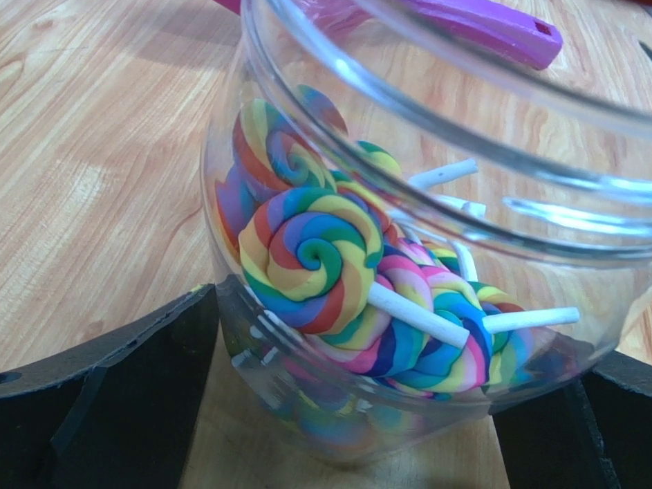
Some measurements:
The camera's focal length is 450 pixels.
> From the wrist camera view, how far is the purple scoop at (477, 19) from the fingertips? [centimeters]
Approximately 17.6 cm.
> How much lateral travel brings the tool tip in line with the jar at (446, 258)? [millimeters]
Right by 20 mm.
